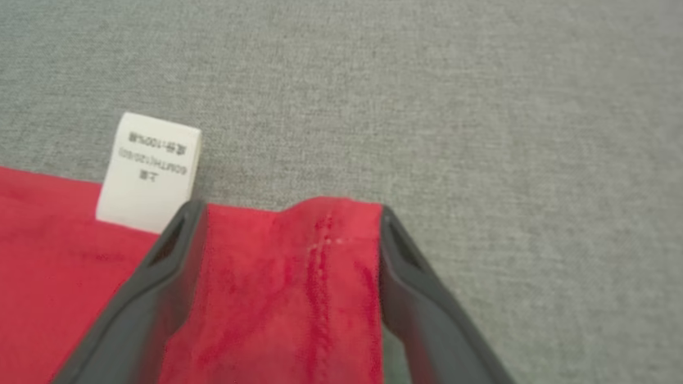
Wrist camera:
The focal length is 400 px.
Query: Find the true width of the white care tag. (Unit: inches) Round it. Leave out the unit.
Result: 1
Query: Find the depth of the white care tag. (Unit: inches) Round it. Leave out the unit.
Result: 4
